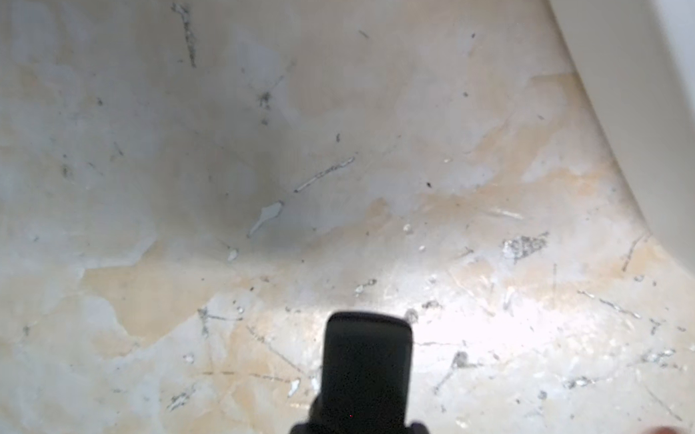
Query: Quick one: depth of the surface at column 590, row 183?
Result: 13.1 centimeters, roughly.
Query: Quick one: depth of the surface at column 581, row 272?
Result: 13.9 centimeters, roughly.
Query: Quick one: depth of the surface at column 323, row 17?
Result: 12.5 centimeters, roughly.
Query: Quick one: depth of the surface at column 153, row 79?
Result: 13.3 centimeters, roughly.
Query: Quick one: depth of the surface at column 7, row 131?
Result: 14.0 centimeters, roughly.
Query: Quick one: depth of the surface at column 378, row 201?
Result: 13.8 centimeters, roughly.
